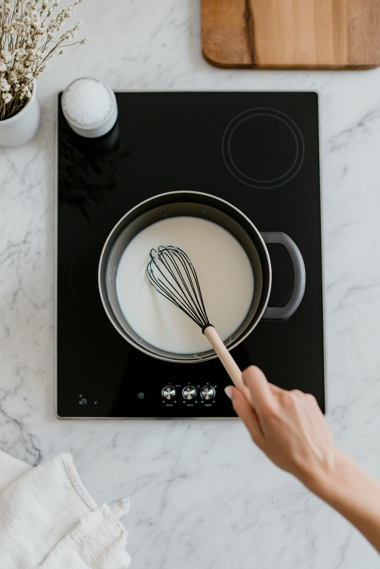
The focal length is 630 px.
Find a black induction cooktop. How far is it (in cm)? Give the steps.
Position in the image: (215, 165)
Edges: (129, 415), (236, 92)
Size in the image = sqrt((236 - 129)^2 + (415 - 92)^2) = 340 px
Actual size: about 45.4 cm
Distance from the camera = focal length * actual size / size in the image = 630 * 45.4 / 340 = 84.1 cm
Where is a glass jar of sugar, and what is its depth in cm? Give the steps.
Position in the image: (89, 107)
Edges: (76, 79), (103, 134)
Size in the image = sqrt((103 - 76)^2 + (134 - 79)^2) = 61 px
Actual size: about 7.7 cm
Distance from the camera = focal length * actual size / size in the image = 630 * 7.7 / 61 = 79.5 cm
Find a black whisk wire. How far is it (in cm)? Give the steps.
Position in the image: (177, 281)
Edges: (153, 249), (205, 327)
Size in the image = sqrt((205 - 153)^2 + (327 - 249)^2) = 94 px
Actual size: about 12.2 cm
Distance from the camera = focal length * actual size / size in the image = 630 * 12.2 / 94 = 81.8 cm
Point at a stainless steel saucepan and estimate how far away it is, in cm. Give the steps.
Position in the image: (228, 223)
Edges: (100, 256), (303, 273)
Size in the image = sqrt((303 - 100)^2 + (273 - 256)^2) = 204 px
Actual size: about 25.1 cm
Distance from the camera = focal length * actual size / size in the image = 630 * 25.1 / 204 = 77.5 cm
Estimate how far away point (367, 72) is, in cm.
86.4
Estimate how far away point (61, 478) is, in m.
0.79
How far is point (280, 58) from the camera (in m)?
0.85
